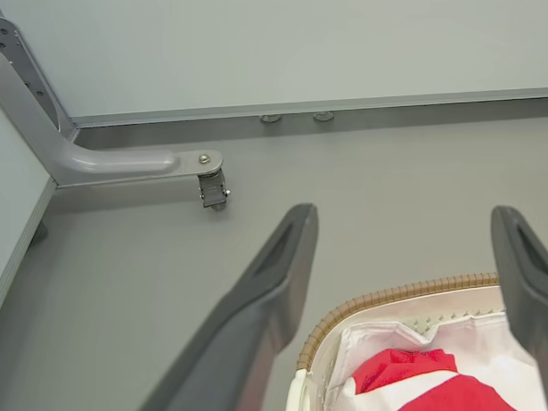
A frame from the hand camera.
In this picture, how far from the camera is point 374,275 in mm?
553
In this picture, how far from the camera is point 421,90 in mm?
664
In this picture, how far from the camera is point 20,122 in mm?
566
